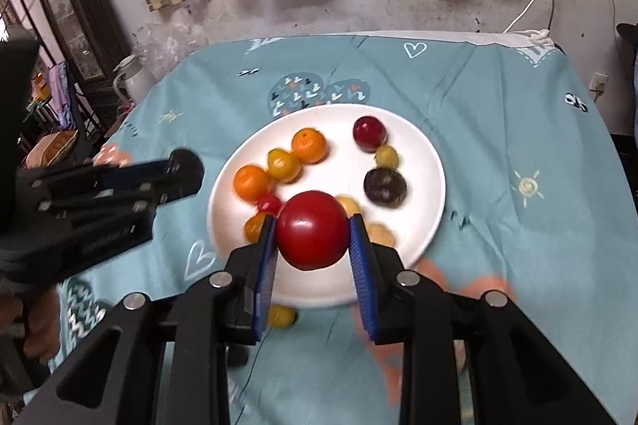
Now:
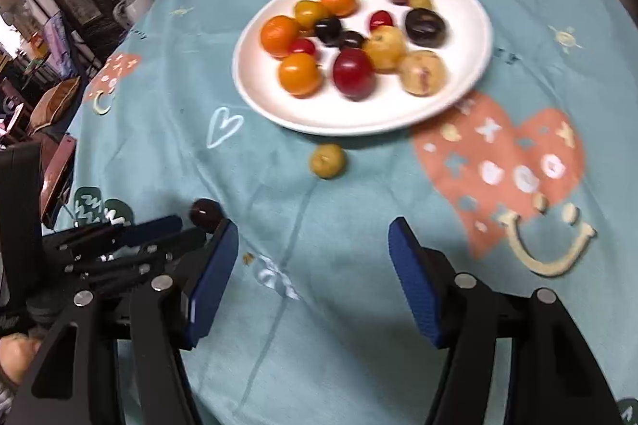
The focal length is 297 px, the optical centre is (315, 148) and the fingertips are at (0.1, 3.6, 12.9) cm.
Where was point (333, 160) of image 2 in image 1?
[285, 318]
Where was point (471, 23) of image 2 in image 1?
[429, 184]
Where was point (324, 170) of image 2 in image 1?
[278, 324]
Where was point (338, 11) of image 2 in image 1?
[309, 158]
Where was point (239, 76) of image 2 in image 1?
[212, 223]
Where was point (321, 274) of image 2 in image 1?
[269, 400]
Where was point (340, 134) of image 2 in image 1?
[291, 302]
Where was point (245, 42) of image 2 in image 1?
[221, 183]
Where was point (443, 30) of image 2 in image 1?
[400, 194]
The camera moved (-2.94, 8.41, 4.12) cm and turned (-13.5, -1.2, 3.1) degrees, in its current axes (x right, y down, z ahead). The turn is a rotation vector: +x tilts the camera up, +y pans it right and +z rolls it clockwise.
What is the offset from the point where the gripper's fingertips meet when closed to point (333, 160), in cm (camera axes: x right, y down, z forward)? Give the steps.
Match in image 1: (285, 318)
Lens distortion: too large to triangulate
Estimated depth ≈ 21.8 cm
Right of the camera = (x − centre x) × depth / focal length = (333 − 315) × 21.8 / 297 = 1.3 cm
Down from the camera = (y − centre y) × depth / focal length = (160 − 148) × 21.8 / 297 = 0.9 cm
Offset = (right, down, depth) − fingertips = (1.3, 0.9, 21.8) − (0.1, 3.6, 12.9) = (1.2, -2.7, 8.9) cm
Between the fingers? no
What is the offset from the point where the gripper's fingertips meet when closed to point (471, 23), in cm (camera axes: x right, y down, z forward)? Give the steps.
Match in image 1: (429, 184)
Lens distortion: too large to triangulate
Estimated depth ≈ 23.9 cm
Right of the camera ≈ 15.1 cm
Down from the camera ≈ -12.1 cm
Offset = (right, down, depth) − fingertips = (15.1, -12.1, 23.9) − (0.1, 3.6, 12.9) = (15.0, -15.7, 11.0) cm
Between the fingers? no
